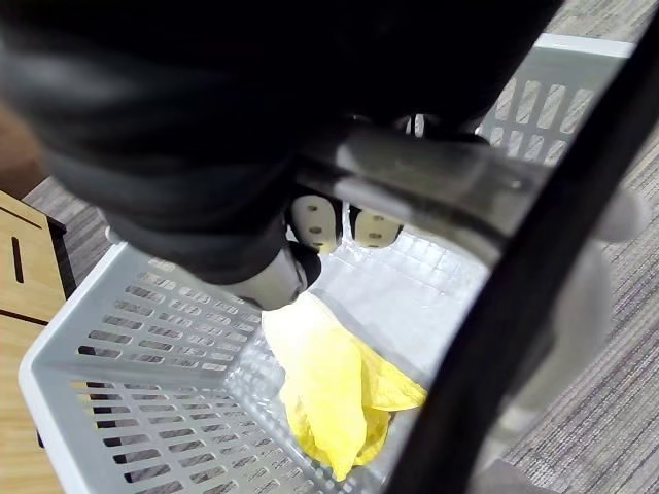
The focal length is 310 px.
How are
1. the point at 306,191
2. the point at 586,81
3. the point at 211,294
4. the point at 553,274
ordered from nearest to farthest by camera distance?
1. the point at 553,274
2. the point at 306,191
3. the point at 586,81
4. the point at 211,294

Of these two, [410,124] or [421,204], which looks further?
[410,124]

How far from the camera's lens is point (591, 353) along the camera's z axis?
69mm

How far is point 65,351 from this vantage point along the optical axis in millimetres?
234

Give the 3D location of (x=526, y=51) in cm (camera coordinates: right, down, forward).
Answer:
(4.3, -4.4, 6.5)

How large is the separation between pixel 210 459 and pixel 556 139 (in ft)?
1.08

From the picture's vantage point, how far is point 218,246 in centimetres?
7.5

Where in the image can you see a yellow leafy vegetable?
(330,391)

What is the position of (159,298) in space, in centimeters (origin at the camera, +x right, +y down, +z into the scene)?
(-13.8, 3.4, 26.5)

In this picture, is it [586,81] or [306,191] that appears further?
[586,81]

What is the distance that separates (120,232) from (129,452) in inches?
7.32

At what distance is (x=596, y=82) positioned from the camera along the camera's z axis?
0.17 meters

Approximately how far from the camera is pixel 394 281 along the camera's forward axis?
337 millimetres

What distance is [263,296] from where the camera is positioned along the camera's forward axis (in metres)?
0.10

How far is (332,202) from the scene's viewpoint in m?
0.09

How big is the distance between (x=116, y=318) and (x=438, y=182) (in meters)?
0.29

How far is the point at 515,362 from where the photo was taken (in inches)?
2.18

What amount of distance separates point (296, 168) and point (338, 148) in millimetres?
11
